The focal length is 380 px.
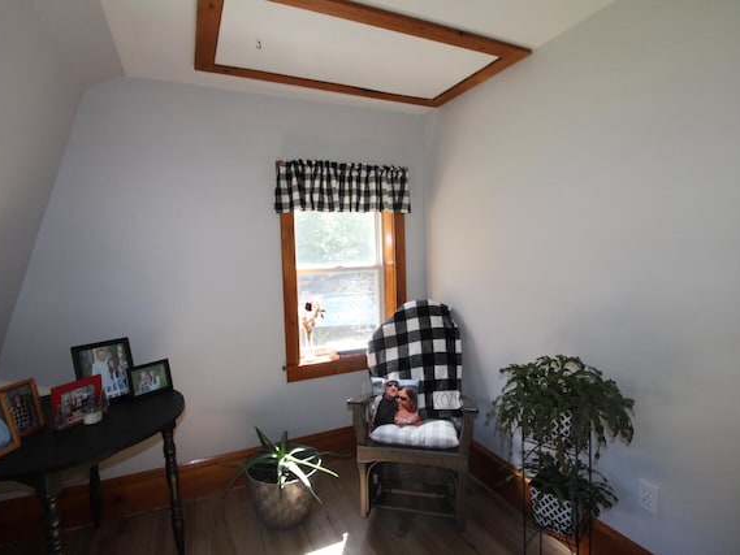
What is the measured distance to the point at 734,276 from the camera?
128 centimetres

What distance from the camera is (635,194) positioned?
153cm

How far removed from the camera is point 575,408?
4.70ft

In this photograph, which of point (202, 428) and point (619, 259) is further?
point (202, 428)

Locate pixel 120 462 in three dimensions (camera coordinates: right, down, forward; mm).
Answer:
(-1358, 1003, 2053)

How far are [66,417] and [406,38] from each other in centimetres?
211

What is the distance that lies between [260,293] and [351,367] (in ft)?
2.62

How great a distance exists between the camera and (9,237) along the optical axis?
1.55 metres

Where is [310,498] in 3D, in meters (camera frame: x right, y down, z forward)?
(-0.32, 1.17, 2.02)

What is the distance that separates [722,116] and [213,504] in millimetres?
2856

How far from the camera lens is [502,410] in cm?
161

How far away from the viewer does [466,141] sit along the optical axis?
2.39 m

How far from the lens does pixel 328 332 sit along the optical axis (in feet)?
8.73

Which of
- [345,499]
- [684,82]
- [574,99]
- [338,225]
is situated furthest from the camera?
[338,225]

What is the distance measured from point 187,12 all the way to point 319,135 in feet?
3.47

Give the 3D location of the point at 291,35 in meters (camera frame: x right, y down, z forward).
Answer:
(-0.34, -1.05, 1.65)

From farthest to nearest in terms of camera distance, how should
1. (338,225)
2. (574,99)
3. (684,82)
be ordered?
1. (338,225)
2. (574,99)
3. (684,82)

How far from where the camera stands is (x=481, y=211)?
2305 mm

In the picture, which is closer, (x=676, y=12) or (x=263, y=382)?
(x=676, y=12)

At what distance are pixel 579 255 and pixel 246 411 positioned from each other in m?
2.01

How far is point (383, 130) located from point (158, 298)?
1.78m

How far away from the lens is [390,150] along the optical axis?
268cm

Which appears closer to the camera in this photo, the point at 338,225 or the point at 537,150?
the point at 537,150
